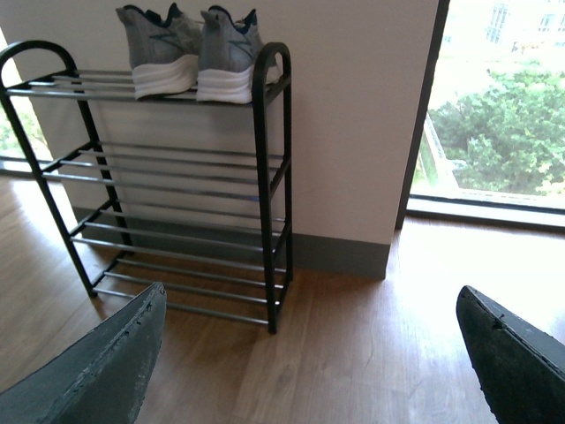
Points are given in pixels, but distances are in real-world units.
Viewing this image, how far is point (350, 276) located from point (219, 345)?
0.375m

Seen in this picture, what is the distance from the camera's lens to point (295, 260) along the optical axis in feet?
3.110

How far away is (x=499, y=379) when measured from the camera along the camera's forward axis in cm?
8.2

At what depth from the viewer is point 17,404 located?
2.30 inches

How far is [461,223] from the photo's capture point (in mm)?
1126

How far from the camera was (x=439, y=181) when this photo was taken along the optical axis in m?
1.182

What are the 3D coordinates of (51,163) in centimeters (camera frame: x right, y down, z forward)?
(-47.1, -10.7, 71.1)

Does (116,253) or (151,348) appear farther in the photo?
(116,253)

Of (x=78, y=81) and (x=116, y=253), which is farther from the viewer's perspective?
(x=116, y=253)

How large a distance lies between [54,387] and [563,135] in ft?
4.338

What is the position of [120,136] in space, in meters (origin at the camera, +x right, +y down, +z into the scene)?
(-0.388, -0.191, 0.839)

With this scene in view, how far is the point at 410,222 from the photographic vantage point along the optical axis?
3.701ft

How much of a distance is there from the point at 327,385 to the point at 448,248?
0.566m

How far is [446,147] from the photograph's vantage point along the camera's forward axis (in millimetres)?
1115

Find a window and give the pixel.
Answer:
[503, 116]

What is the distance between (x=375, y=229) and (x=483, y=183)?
556mm

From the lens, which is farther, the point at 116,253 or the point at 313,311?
the point at 116,253

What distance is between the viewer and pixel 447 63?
98.1cm
